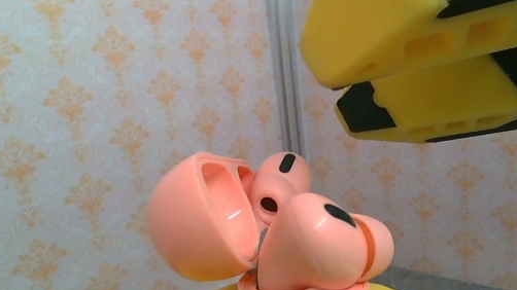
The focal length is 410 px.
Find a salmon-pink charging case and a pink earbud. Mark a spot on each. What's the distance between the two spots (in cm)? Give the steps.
Salmon-pink charging case: pixel (203, 225), depth ≈ 7.3 cm
Pink earbud: pixel (319, 248), depth ≈ 6.5 cm
Offset in the image plane ≈ 2.1 cm
Depth offset = 7.3 − 6.5 = 0.8 cm
Total distance = √(offset in the image plane² + depth offset²) = √(2.1² + 0.8²) = 2.2 cm
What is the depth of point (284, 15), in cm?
79.0
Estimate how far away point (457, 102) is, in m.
0.136
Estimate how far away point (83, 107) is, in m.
0.519
